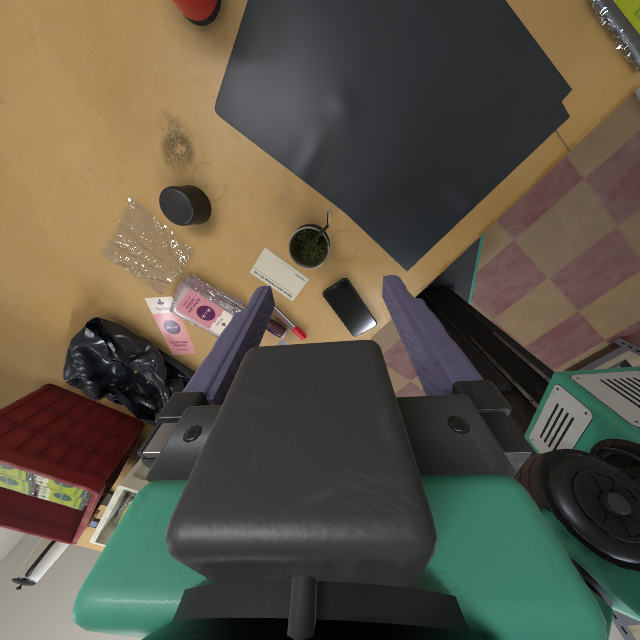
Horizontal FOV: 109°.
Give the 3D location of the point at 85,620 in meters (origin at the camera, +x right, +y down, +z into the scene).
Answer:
(-0.037, 0.047, 0.035)

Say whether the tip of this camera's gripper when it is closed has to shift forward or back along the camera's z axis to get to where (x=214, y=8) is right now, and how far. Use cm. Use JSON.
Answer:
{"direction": "forward", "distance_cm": 17.1}

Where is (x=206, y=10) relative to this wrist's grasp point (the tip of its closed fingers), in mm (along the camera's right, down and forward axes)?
(-173, -436, 165)

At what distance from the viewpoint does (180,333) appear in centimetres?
65.2

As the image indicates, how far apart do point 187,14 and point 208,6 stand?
35 millimetres

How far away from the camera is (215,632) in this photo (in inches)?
1.05

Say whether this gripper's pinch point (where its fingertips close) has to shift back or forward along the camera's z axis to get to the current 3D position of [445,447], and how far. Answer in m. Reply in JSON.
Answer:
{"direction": "back", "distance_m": 0.117}

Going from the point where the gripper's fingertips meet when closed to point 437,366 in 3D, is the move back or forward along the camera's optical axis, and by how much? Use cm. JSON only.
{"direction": "back", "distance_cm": 8.3}

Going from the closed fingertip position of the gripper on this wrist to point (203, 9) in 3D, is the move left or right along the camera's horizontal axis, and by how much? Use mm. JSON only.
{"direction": "left", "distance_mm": 175}

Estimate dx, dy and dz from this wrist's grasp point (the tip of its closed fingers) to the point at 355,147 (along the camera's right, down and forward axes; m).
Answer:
(0.062, -0.303, 0.256)

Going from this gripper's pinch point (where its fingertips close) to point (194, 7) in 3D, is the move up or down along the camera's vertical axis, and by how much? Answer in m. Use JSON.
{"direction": "up", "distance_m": 0.425}

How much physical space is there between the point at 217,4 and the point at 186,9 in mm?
48

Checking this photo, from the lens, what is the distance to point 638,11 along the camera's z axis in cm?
32.3

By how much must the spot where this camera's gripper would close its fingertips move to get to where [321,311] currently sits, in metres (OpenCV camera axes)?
(-0.001, -0.001, 0.429)

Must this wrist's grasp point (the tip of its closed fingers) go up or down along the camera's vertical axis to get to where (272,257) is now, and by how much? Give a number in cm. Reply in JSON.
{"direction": "up", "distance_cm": 12.6}

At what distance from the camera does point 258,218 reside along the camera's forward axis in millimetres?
492

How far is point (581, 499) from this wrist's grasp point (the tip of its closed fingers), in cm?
31.0

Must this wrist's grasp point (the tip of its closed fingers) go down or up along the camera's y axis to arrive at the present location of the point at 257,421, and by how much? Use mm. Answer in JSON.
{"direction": "down", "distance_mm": 38}

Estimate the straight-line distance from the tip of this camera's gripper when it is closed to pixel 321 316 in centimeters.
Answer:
43.7

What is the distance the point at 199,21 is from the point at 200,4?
31 millimetres
